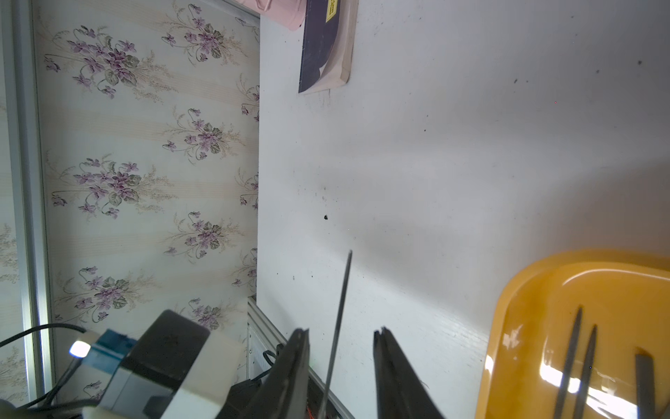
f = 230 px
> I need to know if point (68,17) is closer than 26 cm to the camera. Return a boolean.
false
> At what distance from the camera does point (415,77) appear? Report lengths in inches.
about 9.9 in
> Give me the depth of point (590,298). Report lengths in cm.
about 15.3 cm
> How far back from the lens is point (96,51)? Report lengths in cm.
about 47.0 cm
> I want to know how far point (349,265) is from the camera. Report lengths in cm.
about 33.1 cm
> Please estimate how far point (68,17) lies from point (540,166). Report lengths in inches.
about 30.5 in
